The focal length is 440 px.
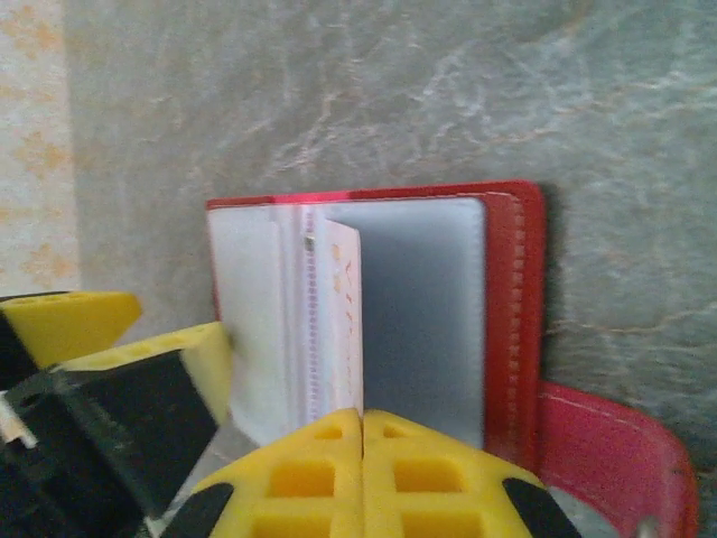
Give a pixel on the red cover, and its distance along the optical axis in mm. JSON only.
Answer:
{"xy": [515, 291], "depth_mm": 90}

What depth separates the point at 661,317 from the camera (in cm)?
7.4

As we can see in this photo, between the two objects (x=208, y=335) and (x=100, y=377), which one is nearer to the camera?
(x=100, y=377)

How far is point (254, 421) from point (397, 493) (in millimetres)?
134

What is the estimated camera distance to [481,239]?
0.309ft

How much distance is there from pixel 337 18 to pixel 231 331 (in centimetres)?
12.7

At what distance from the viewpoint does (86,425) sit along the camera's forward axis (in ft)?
0.43

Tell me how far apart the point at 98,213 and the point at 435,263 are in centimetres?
45.2

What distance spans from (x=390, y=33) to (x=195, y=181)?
0.494 ft

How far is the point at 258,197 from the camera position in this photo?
0.588ft

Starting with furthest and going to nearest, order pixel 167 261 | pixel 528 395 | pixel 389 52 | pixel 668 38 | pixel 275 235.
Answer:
pixel 167 261
pixel 275 235
pixel 389 52
pixel 528 395
pixel 668 38

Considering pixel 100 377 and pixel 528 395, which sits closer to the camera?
pixel 528 395

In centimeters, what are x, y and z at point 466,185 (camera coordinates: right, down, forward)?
(2.3, -1.8, 9.9)

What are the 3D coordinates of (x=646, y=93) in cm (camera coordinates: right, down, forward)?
(4.8, -2.9, 7.3)

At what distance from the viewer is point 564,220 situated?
0.09m

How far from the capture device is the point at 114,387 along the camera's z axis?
13.4cm

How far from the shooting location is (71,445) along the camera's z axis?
0.13 metres

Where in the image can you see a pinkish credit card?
[343,325]

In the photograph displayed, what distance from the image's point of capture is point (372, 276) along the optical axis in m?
0.12
